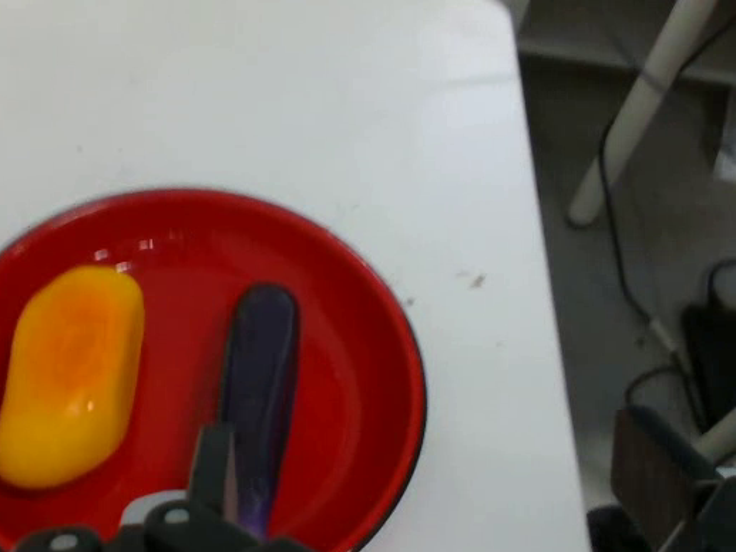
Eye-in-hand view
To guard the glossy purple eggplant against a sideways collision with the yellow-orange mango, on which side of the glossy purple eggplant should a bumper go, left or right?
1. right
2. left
2. left
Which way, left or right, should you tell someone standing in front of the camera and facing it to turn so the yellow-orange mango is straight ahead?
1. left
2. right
2. right
